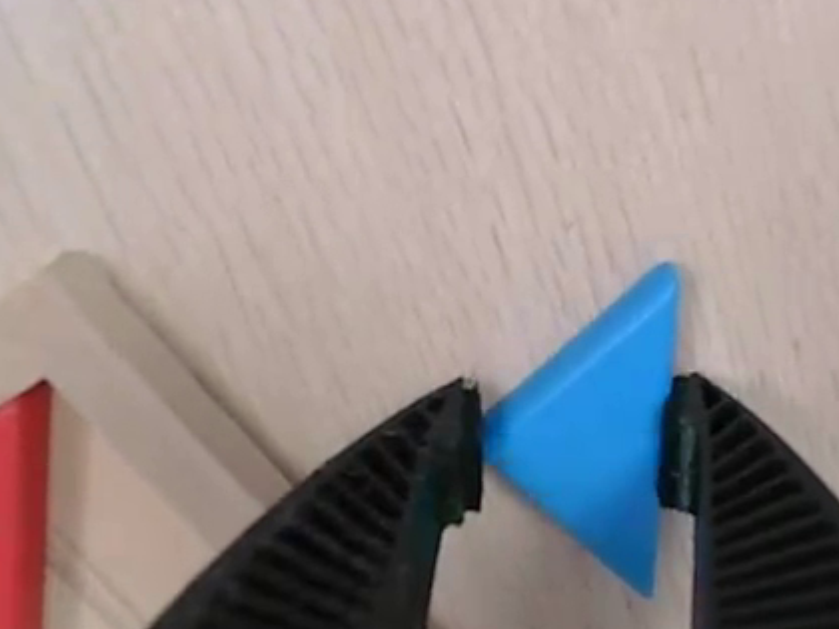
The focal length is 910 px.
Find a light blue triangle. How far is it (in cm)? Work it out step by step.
Location: (576, 436)
Opposite edges: (487, 413), (660, 429)
Apparent size = √((660 − 487)² + (429 − 413)²) = 174 px
Real size ≈ 2.4 cm
Depth = focal length × real size / apparent size = 910 × 2.4 / 174 = 12.6 cm
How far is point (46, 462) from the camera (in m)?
0.121
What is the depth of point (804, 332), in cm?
12.5
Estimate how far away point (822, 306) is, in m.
0.124
